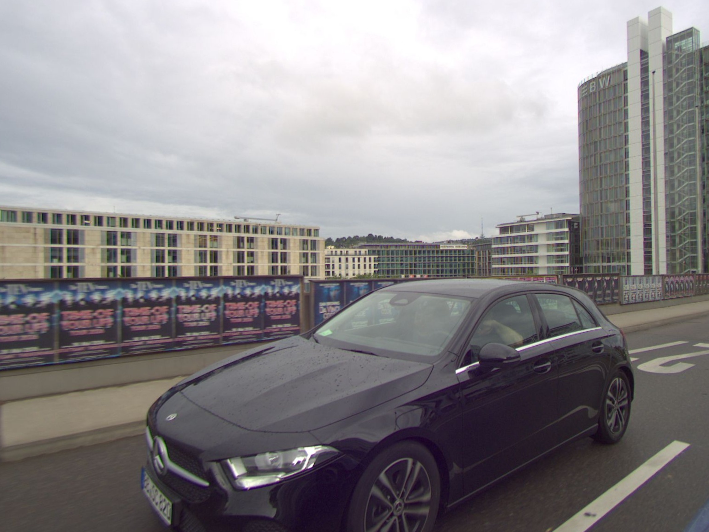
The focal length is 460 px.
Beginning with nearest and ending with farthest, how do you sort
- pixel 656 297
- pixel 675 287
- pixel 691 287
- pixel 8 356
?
pixel 8 356, pixel 656 297, pixel 675 287, pixel 691 287

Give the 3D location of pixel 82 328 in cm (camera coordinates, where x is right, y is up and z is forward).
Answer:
(-304, -67, 518)

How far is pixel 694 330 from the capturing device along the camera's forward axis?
35.9 feet

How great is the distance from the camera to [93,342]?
5.23 metres

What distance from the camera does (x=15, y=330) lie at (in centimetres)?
482

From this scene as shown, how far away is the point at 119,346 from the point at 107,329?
0.75 ft

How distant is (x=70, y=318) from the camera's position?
511 centimetres

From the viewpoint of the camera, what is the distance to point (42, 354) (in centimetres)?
495

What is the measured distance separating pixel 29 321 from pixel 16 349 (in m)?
0.28

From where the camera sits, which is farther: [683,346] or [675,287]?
[675,287]

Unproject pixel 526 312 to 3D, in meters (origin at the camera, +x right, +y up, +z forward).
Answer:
(1.93, -0.50, 5.11)

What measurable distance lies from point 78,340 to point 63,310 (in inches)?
14.2

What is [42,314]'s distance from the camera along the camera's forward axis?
16.2 ft

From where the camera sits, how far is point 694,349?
8654 mm

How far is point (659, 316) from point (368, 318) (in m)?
12.8

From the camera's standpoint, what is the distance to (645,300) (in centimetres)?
1583

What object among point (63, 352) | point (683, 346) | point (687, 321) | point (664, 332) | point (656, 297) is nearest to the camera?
point (63, 352)

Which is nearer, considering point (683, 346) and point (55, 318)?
point (55, 318)

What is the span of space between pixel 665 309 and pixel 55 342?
1729cm

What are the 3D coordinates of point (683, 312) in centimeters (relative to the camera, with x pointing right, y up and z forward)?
(1036, -141, 1428)

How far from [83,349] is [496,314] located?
4415 mm

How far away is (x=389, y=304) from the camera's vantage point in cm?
418
